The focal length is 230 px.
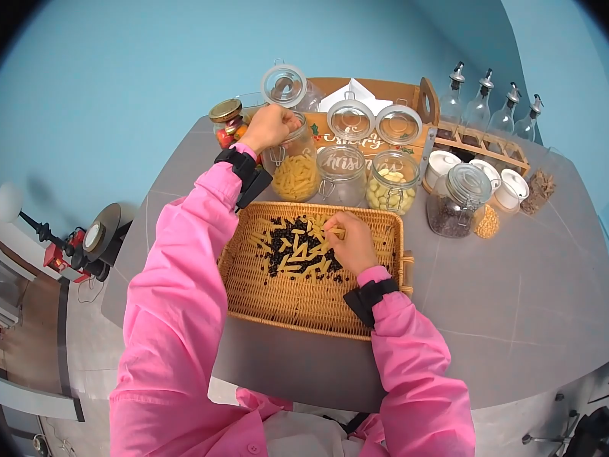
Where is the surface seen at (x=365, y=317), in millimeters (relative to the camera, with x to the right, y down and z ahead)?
(99, 143, 350)

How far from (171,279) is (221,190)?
0.126 m

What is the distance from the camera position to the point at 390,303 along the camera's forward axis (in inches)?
11.93

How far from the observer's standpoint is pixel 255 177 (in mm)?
343

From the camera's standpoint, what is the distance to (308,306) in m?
0.420

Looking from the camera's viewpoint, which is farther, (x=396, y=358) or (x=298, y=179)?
(x=298, y=179)

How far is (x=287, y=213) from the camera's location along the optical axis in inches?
20.52

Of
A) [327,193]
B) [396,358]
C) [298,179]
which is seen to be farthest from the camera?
[298,179]

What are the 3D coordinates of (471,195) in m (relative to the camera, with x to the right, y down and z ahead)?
(0.293, -0.065, 0.331)

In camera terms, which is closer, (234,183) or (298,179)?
(234,183)

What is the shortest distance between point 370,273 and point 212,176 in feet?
0.851

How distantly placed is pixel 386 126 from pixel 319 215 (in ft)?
0.770

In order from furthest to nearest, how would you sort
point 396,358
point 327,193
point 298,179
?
point 298,179
point 327,193
point 396,358

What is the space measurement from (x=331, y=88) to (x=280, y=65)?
0.215 meters

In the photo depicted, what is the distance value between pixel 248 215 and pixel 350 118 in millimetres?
314

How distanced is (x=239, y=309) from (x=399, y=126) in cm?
48.4

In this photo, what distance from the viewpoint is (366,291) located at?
13.28 inches

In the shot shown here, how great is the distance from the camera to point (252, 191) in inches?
13.66

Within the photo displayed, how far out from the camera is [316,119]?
461mm

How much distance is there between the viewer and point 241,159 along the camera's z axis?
0.975 feet

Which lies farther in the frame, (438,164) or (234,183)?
(438,164)

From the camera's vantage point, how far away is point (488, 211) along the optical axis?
1.397 ft

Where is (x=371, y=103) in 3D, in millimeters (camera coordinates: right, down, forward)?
(165, -322, 517)
